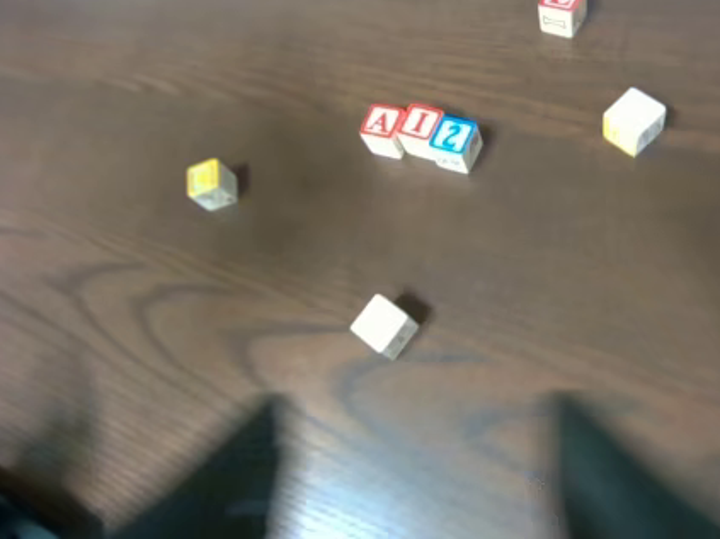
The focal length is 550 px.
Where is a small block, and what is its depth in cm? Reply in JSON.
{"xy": [213, 181], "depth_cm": 47.1}
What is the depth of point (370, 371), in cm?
39.6
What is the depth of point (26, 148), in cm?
61.4
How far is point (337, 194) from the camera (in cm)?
46.6
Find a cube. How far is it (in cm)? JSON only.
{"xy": [632, 116], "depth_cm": 38.5}
